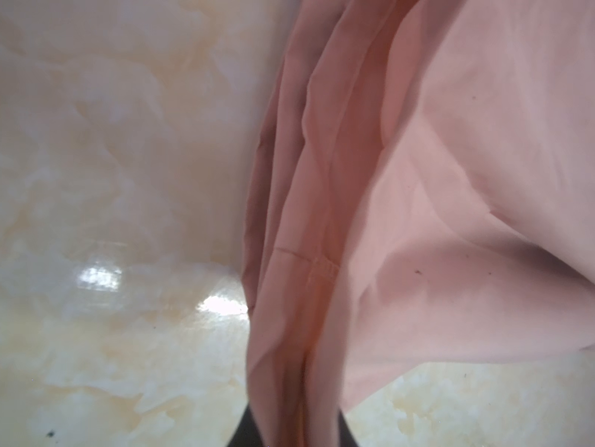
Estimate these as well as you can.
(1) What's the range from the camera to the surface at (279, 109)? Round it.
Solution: ~12 centimeters.
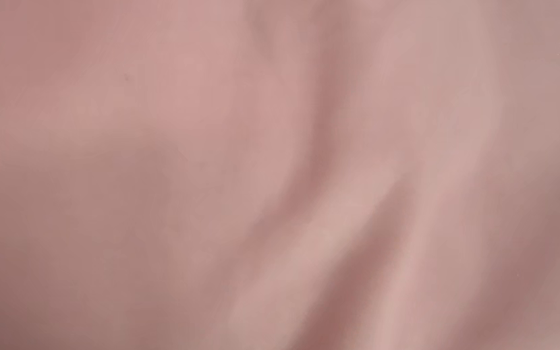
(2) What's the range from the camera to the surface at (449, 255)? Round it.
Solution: ~12 centimeters.
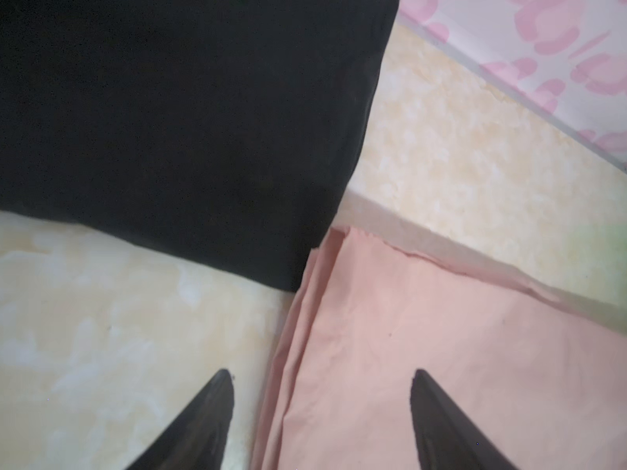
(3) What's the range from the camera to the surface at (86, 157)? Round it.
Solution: ~15 centimeters.
